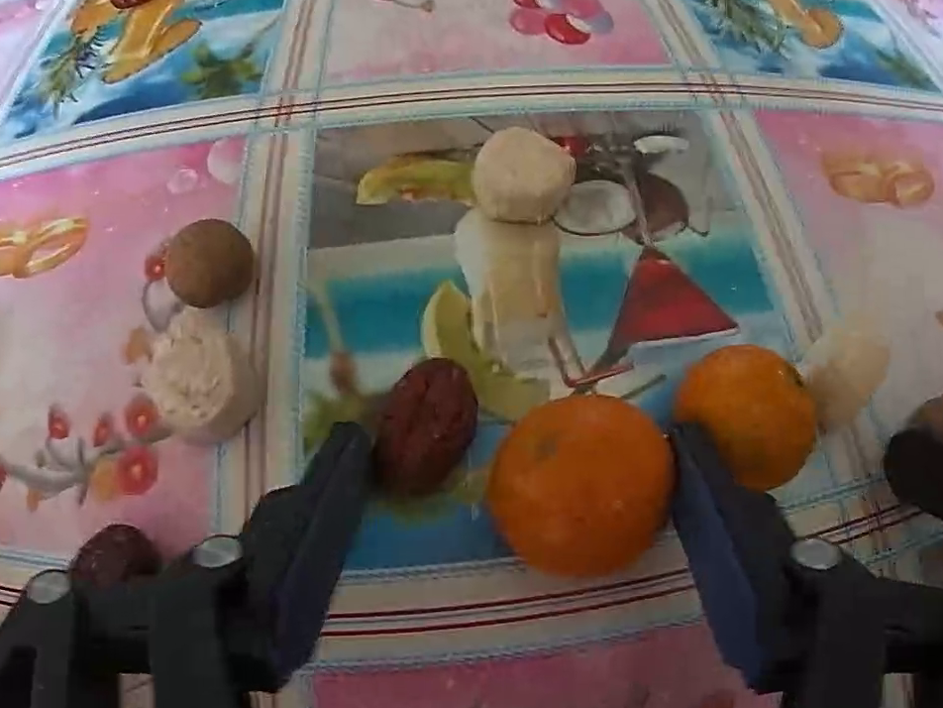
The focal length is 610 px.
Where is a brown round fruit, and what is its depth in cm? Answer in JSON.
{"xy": [209, 261], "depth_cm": 13.3}
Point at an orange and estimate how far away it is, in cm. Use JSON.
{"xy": [582, 471], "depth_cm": 10.2}
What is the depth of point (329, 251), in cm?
15.4
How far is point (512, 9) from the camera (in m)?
0.218
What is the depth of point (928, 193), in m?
0.186
